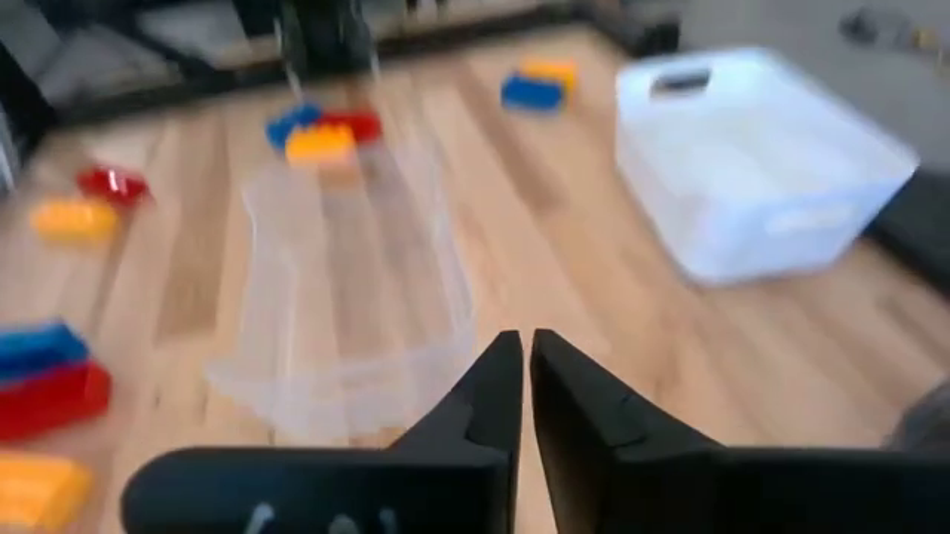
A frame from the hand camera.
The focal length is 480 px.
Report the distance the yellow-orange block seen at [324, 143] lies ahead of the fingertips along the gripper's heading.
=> 40.9 centimeters
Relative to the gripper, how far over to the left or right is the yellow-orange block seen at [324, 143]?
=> 17.4 centimeters to the left
